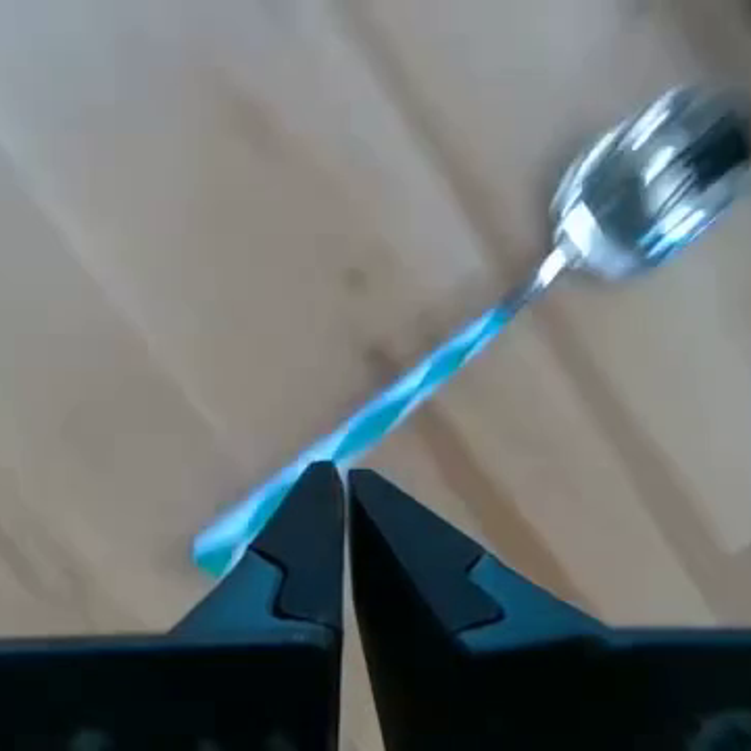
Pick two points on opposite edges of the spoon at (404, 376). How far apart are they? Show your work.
True span ≈ 18.7 cm
Endpoints: (195, 539), (745, 112)
Span in the image = √((745 − 195)² + (539 − 112)²) = 696 px
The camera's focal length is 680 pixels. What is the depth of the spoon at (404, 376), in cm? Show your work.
Depth = focal length × true span ÷ span in the image = 680 × 18.7 ÷ 696 = 18.3 cm
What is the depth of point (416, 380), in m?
0.182
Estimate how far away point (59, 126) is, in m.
0.163
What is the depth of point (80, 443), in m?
0.174
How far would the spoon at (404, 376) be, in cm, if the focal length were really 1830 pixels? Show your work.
Depth = focal length × true span ÷ span in the image = 1830 × 18.7 ÷ 696 = 49.2 cm
